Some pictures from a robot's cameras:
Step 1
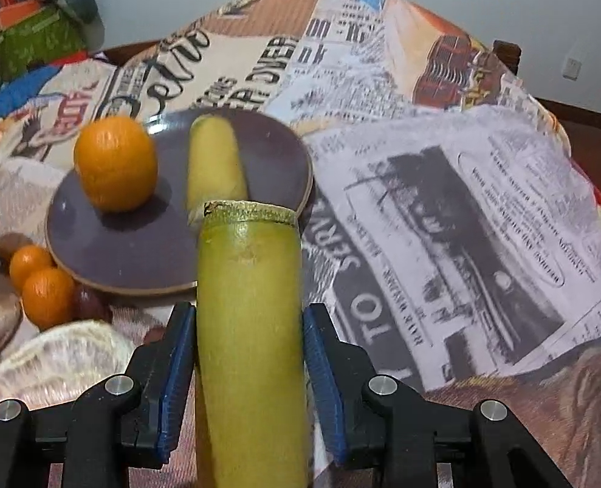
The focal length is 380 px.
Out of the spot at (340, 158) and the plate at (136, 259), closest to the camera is the plate at (136, 259).
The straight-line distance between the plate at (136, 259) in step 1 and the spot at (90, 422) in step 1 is 16.9 centimeters.
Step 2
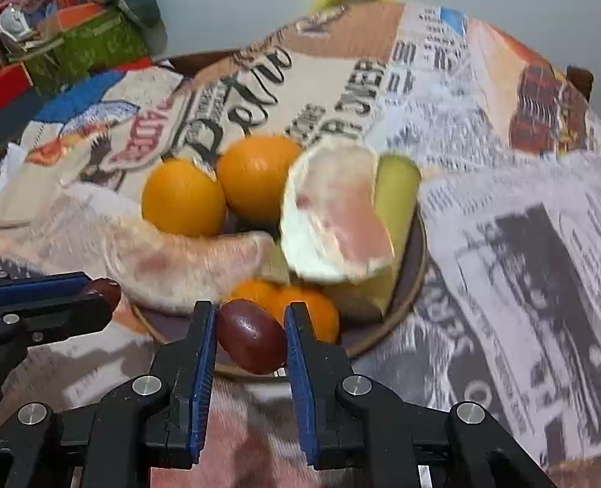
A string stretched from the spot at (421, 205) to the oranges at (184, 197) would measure 16.1 centimeters.
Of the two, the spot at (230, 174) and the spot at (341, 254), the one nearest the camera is the spot at (341, 254).
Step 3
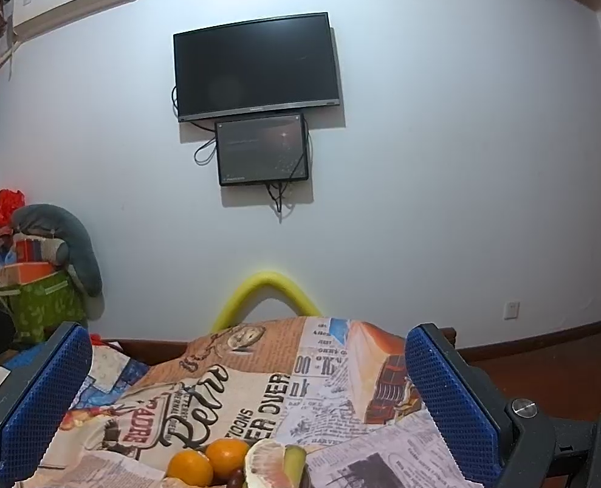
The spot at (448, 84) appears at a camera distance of 154.3 centimeters.
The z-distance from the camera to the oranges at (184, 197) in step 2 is 21.4 centimeters.
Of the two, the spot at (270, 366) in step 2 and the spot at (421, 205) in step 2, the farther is the spot at (421, 205) in step 2.
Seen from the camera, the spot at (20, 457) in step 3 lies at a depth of 7.0 centimeters.
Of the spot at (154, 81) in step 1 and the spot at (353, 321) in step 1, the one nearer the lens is the spot at (353, 321) in step 1.
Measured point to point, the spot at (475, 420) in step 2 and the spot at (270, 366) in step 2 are 6.3 centimeters apart.
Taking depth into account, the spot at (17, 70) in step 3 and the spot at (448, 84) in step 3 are 240.6 centimeters apart.
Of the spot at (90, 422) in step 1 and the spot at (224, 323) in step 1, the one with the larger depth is the spot at (224, 323) in step 1.
